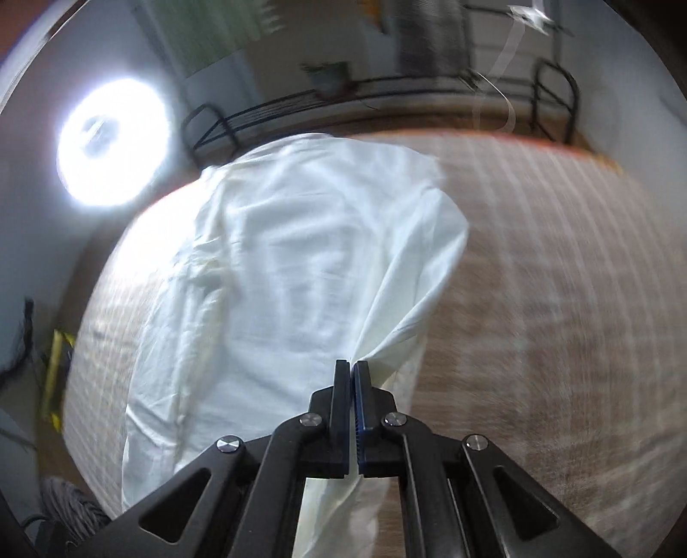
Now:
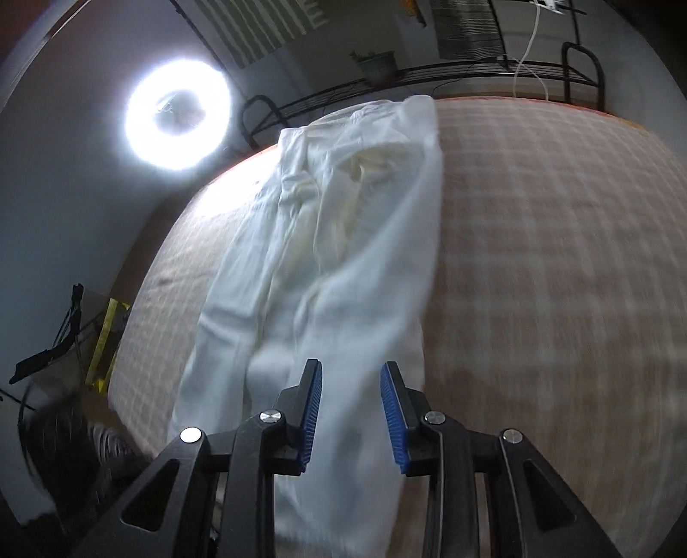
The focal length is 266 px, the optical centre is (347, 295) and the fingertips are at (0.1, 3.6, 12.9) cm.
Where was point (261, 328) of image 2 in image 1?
[180, 434]
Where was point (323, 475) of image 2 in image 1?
out of view
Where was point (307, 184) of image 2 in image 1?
[214, 266]
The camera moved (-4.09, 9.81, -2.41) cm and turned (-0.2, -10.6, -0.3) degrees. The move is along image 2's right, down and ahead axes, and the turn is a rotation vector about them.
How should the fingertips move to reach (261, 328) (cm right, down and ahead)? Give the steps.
In image 1: (180, 434)
Lens distortion: too large to triangulate
Estimated depth ≈ 23.0 cm
Right of the camera ≈ -7.8 cm
Down from the camera ≈ 3.0 cm
From the fingertips = (right, down, depth) - fingertips = (-7.8, 3.0, 23.0) - (0.1, 3.6, 12.9) = (-7.9, -0.6, 10.1) cm
Between the fingers? no
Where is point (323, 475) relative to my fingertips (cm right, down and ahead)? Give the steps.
In image 1: out of view, so can't triangulate
Estimated depth ≈ 13.3 cm
Right of the camera ≈ -1.4 cm
Down from the camera ≈ 10.9 cm
From the fingertips = (right, down, depth) - fingertips = (-1.4, 10.9, 13.3) - (0.1, 3.6, 12.9) = (-1.5, 7.3, 0.4) cm
Between the fingers? no
